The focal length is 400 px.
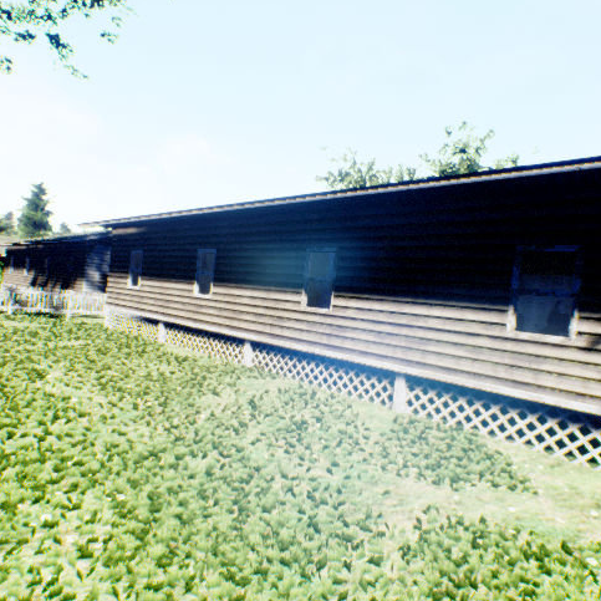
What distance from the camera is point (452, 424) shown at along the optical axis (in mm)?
7339

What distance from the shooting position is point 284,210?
413 inches

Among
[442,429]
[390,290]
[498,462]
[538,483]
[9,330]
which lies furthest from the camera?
[9,330]

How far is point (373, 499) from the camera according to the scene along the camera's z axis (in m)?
4.36

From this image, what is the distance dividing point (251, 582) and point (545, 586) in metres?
2.35

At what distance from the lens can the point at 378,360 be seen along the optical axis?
28.0ft

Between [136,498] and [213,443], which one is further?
[213,443]

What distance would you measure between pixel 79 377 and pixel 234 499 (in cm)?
616

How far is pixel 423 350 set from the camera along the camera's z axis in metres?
7.82

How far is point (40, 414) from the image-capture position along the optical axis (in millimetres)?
6140

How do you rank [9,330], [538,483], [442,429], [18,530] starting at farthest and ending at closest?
[9,330] → [442,429] → [538,483] → [18,530]

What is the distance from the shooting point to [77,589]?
2852mm

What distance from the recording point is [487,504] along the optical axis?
443cm

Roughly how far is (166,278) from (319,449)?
11.2m

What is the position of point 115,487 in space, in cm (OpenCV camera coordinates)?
(-188, 191, 419)

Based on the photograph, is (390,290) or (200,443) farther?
(390,290)

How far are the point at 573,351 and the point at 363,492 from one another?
13.6 ft

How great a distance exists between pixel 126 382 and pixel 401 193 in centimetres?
670

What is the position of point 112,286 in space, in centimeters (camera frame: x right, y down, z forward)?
(-824, -62, 1825)

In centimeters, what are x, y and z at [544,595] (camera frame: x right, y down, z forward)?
(190, 228, 295)

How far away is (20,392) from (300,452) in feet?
16.9

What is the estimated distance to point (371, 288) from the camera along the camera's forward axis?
8788 mm

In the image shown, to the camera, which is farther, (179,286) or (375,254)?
(179,286)
